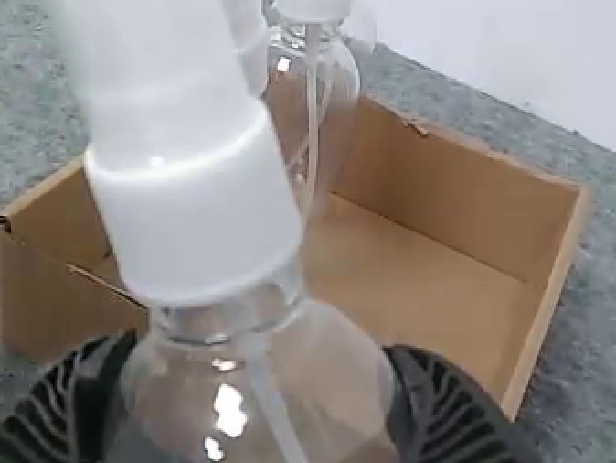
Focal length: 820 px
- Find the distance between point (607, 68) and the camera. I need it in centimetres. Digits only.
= 43.6
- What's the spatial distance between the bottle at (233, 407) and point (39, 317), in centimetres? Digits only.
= 15.7
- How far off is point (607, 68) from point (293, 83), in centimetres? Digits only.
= 24.1
